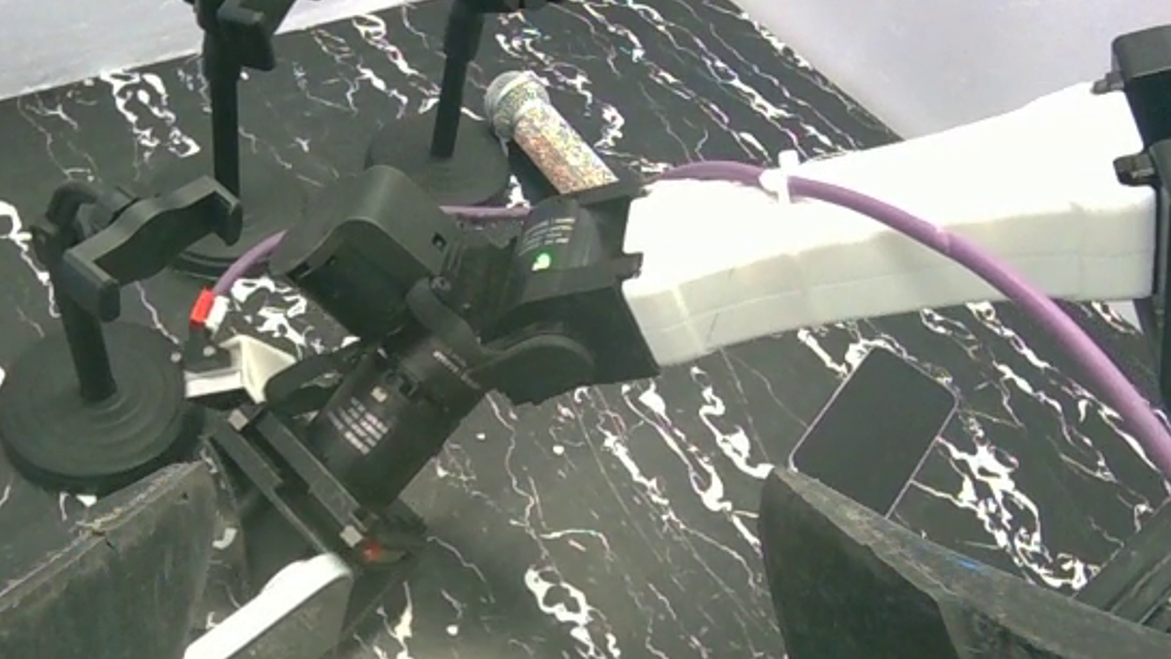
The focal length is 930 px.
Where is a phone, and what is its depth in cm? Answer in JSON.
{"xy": [878, 426], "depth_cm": 64.1}
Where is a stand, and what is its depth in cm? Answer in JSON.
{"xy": [442, 147], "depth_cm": 68.5}
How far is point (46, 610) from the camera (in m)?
0.10
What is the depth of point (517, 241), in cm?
40.7
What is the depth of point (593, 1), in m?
0.90
